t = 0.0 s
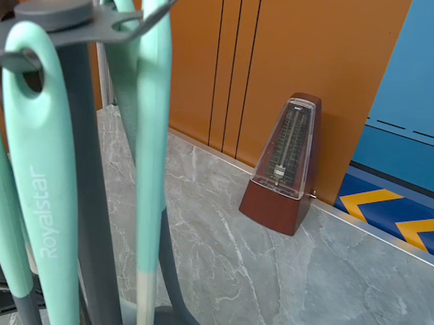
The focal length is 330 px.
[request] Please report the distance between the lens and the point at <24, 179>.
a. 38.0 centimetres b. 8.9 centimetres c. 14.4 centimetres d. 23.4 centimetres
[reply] b
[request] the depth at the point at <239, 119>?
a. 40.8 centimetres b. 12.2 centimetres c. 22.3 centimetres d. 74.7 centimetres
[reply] d
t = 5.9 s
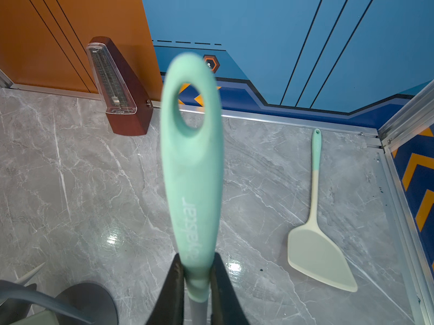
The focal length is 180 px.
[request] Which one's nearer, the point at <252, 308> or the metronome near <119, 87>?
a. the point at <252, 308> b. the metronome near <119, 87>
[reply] a
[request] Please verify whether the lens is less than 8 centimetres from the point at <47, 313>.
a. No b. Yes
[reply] a
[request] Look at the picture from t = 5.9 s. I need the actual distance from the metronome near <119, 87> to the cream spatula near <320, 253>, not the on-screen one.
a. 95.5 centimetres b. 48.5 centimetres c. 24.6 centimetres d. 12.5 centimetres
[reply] b
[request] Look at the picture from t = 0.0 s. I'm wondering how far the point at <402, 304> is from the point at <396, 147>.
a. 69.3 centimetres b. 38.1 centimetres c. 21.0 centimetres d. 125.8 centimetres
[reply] c
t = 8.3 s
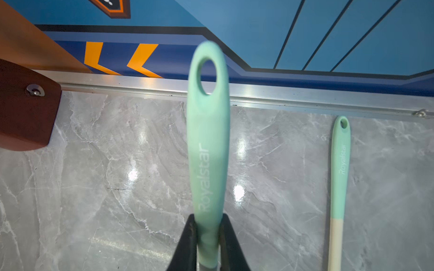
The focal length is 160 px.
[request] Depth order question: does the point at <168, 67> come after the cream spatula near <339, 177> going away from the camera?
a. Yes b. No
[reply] a
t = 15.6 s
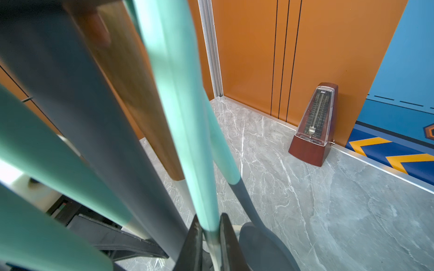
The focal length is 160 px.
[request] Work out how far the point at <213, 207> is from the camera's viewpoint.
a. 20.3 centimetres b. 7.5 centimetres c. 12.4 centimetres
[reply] b
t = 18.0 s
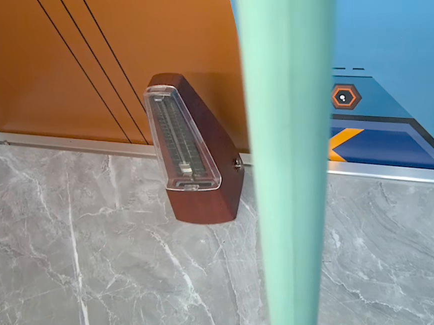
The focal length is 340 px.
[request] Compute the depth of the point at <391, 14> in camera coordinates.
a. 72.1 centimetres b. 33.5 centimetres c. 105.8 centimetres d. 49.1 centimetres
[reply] b
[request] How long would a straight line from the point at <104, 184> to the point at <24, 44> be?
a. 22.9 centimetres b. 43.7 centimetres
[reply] a
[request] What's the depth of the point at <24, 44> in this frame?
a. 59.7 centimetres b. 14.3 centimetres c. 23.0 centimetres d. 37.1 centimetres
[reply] a
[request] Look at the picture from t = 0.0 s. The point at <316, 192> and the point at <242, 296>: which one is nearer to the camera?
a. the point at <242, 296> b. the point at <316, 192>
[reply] a
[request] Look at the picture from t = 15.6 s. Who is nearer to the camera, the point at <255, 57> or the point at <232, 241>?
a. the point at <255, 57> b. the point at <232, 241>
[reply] b
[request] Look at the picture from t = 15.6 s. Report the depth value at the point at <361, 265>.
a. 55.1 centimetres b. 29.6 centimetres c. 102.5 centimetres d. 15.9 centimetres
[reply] b
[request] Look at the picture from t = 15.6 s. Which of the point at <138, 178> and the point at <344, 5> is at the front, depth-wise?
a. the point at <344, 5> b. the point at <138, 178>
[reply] b
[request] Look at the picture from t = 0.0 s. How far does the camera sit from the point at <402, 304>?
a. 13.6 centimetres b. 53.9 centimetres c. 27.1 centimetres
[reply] b
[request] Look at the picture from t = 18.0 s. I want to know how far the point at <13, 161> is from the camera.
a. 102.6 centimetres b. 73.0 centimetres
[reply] b
